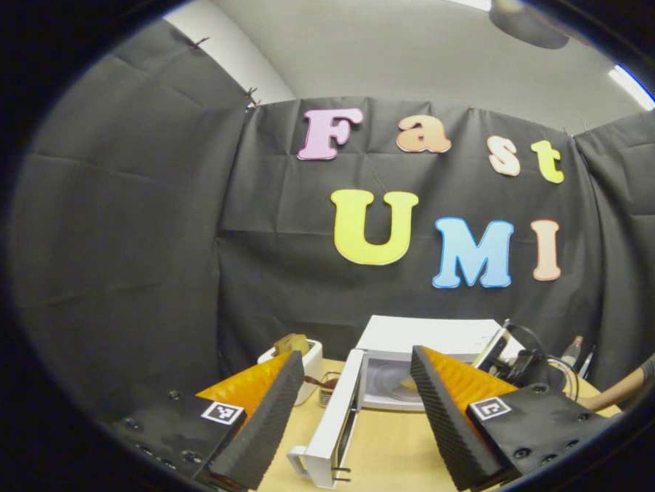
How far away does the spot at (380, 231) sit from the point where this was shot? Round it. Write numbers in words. Ninety-two centimetres
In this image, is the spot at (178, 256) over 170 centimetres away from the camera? No
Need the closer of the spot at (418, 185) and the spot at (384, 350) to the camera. The spot at (384, 350)
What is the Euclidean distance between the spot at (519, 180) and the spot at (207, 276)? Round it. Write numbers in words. One hundred fifty-one centimetres
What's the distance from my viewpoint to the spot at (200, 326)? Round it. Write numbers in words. Eighty-one centimetres
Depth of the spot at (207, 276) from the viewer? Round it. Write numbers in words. Eighty-eight centimetres
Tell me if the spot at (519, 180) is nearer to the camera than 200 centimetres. Yes
